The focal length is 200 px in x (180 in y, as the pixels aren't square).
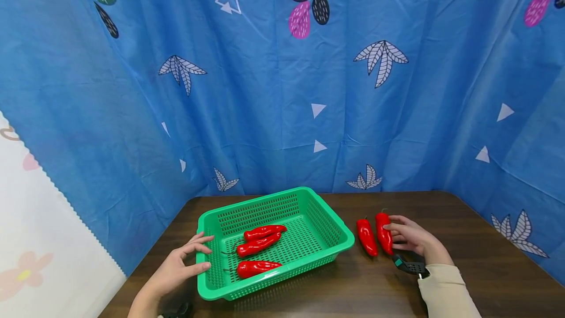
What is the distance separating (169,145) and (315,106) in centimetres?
46.4

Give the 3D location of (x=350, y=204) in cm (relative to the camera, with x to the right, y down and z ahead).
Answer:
(24.8, 18.8, 75.0)

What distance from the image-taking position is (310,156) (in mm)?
743

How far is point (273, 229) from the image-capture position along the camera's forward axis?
59.5cm

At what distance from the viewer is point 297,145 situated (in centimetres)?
70.3

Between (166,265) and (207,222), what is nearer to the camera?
(166,265)

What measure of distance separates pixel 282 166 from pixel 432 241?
0.475 meters

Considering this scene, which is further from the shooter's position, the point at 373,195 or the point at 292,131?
the point at 373,195

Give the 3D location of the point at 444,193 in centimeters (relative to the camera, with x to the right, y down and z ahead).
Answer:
(58.9, 14.1, 74.0)

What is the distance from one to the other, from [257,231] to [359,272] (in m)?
0.286

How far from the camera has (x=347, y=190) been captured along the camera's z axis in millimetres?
776

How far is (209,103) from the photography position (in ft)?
2.167

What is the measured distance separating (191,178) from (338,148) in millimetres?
545

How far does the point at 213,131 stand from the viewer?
69.4cm

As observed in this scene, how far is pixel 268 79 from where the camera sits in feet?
1.929

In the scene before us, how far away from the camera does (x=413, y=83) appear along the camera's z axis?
0.592 meters

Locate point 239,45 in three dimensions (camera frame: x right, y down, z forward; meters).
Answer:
(-0.115, -0.333, 0.538)

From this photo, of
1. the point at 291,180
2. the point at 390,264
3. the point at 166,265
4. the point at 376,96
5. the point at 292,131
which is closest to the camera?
the point at 166,265

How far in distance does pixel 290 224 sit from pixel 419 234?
1.125ft

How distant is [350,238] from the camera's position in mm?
463

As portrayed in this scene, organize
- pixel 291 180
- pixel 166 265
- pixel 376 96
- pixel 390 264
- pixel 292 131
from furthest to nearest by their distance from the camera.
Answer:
pixel 291 180 > pixel 292 131 > pixel 376 96 > pixel 390 264 > pixel 166 265

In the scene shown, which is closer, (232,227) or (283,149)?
(232,227)

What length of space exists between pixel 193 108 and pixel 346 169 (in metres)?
0.569
